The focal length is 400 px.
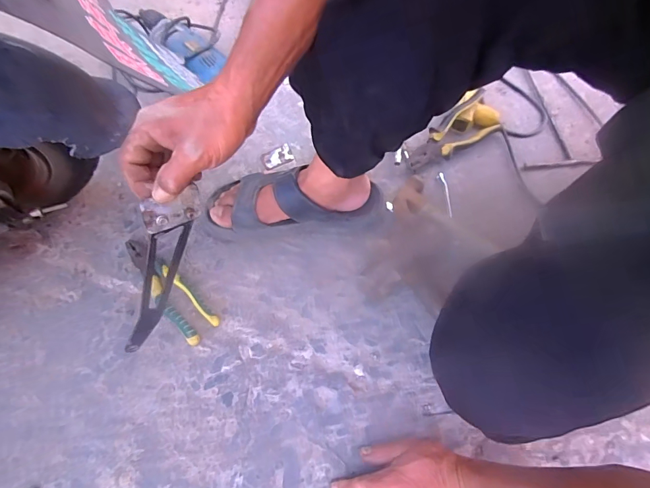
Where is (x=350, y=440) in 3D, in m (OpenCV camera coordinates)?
(0.034, 0.260, 0.526)

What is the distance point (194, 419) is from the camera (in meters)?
0.53

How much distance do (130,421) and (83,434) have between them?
0.06m

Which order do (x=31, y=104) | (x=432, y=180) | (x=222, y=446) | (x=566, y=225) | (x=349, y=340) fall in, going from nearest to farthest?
(x=566, y=225), (x=31, y=104), (x=222, y=446), (x=349, y=340), (x=432, y=180)

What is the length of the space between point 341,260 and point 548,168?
408mm

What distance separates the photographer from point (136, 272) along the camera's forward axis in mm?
611

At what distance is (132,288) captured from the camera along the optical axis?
1.970 ft

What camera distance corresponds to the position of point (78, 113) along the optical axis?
1.517 ft

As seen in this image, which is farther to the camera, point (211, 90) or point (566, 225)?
point (566, 225)

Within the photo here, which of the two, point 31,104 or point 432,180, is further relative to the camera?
point 432,180

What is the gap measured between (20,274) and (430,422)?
642mm

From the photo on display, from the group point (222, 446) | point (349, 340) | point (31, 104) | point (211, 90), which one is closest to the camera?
point (211, 90)

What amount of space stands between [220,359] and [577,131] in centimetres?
75.5

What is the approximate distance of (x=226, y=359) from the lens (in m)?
0.56

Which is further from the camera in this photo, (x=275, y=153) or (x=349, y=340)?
(x=275, y=153)

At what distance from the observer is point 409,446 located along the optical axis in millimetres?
496

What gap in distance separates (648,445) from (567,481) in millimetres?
267

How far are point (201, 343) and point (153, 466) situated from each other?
0.16 meters

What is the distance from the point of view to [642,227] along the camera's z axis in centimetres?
34.6

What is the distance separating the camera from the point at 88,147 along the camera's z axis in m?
0.49

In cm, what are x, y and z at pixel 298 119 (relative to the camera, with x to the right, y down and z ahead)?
(-4.8, -23.0, 73.2)

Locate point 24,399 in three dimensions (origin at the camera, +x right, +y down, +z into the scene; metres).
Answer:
(-0.399, 0.207, 0.528)

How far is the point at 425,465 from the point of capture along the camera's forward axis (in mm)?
474
